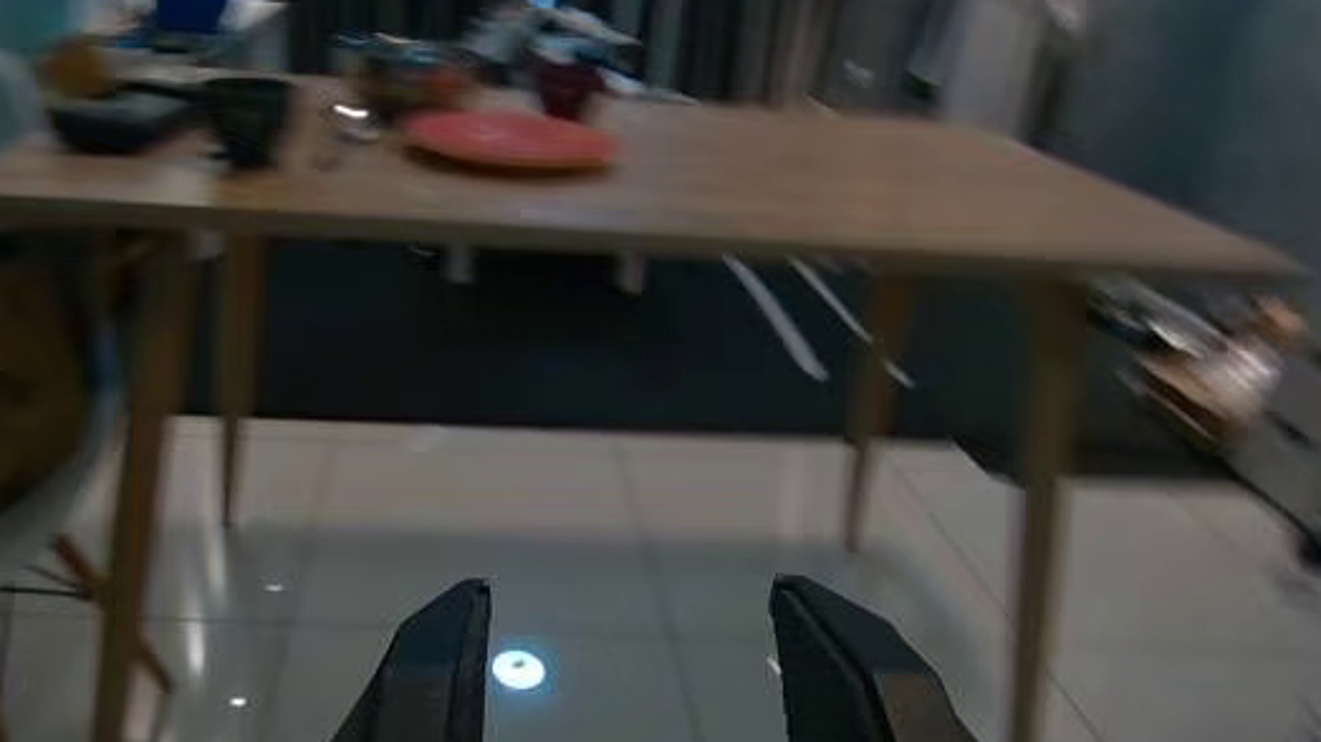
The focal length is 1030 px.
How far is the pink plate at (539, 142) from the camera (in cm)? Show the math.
Physical span: about 20.0 cm
Edge pixels: (407, 131), (616, 149)
Apparent span = sqrt((616 - 407)^2 + (149 - 131)^2) = 210 px
Depth = focal length * physical span / apparent span = 1030 * 20.0 / 210 = 98.1 cm
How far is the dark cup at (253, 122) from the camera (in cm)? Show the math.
Physical span: about 6.3 cm
Edge pixels: (210, 122), (286, 122)
Apparent span = 286 - 210 = 76 px
Depth = focal length * physical span / apparent span = 1030 * 6.3 / 76 = 85.4 cm
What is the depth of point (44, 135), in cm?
93.8
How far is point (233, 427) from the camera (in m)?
1.50
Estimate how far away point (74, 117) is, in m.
0.89
